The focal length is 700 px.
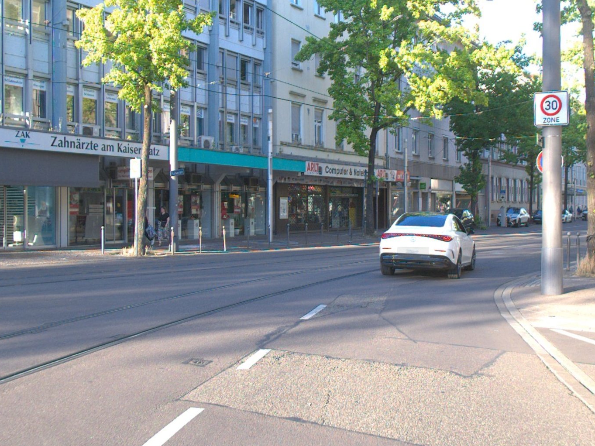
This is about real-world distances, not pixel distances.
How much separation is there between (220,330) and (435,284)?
673cm

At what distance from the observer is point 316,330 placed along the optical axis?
29.9 ft

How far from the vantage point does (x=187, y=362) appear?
714cm

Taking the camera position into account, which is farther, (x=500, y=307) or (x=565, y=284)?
(x=565, y=284)

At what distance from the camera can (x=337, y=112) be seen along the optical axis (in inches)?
1533

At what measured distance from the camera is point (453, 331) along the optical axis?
29.8 ft

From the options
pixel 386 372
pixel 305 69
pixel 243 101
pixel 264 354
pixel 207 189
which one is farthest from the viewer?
pixel 305 69

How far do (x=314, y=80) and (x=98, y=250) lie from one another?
20.8 m

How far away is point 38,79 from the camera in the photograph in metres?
26.9

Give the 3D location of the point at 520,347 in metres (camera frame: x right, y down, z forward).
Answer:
(2.56, 1.37, 8.10)

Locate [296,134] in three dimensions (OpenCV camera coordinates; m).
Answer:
(-0.04, -5.04, 41.98)

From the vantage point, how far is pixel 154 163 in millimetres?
30858

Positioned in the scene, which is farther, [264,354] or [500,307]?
[500,307]

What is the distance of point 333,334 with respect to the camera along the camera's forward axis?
894 centimetres

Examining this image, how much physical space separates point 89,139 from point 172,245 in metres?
4.76

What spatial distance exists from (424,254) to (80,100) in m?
18.3

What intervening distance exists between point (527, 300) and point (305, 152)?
99.8 ft

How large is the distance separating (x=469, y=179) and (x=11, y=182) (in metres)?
40.1

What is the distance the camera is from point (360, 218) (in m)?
48.2

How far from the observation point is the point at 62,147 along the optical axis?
24278 millimetres

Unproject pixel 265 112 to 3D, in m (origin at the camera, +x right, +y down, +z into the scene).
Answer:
(-1.77, -5.85, 39.08)

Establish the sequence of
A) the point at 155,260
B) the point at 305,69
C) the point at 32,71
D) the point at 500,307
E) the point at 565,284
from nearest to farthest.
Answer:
the point at 500,307 < the point at 565,284 < the point at 155,260 < the point at 32,71 < the point at 305,69
